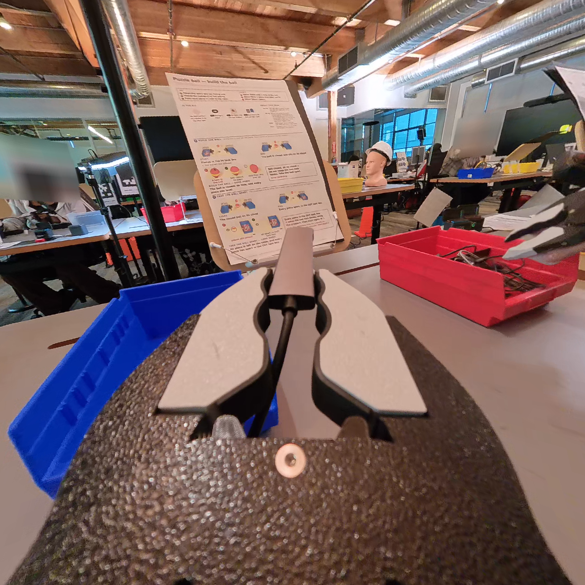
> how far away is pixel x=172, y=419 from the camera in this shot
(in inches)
approx. 2.4 in
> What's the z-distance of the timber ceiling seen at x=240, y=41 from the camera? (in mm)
approx. 4350 mm
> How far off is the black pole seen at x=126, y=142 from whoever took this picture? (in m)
approx. 0.696 m
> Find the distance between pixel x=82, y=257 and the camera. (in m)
approx. 1.515 m
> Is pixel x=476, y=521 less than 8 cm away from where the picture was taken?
yes
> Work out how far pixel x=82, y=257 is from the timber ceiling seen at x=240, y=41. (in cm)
approx. 511.3 cm
